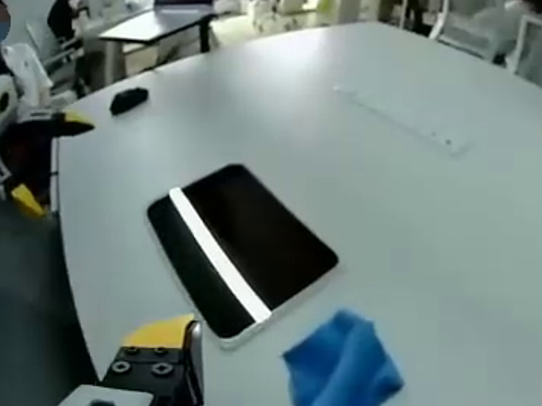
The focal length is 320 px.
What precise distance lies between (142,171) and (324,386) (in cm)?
40.6

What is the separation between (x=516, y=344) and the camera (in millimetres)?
235

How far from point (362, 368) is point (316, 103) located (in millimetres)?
498

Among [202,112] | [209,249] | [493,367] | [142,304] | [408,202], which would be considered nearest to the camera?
[493,367]

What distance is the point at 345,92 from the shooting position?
633 mm

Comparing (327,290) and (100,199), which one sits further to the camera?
(100,199)

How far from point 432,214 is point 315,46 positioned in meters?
0.692

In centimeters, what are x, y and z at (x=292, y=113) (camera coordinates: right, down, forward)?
(3.6, -16.4, 58.1)

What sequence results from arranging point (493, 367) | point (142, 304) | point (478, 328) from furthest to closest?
point (142, 304), point (478, 328), point (493, 367)

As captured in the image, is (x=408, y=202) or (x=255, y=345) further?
(x=408, y=202)

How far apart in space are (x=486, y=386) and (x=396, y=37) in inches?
42.60

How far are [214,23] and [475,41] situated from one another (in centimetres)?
387.3

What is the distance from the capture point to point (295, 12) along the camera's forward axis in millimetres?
4156

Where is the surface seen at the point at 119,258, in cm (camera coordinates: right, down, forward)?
(-19.6, 7.1, 37.4)

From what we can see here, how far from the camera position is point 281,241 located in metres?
0.365

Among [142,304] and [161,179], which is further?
[161,179]

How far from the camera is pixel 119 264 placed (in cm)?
36.8

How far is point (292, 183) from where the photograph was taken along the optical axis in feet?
1.451

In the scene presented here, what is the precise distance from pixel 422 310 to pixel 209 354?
8.48 inches

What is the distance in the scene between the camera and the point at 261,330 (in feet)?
0.979

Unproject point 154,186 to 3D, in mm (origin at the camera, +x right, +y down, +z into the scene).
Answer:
(-176, -21, 463)

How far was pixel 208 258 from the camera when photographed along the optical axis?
0.358 meters

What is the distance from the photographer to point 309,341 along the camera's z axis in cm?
27.4
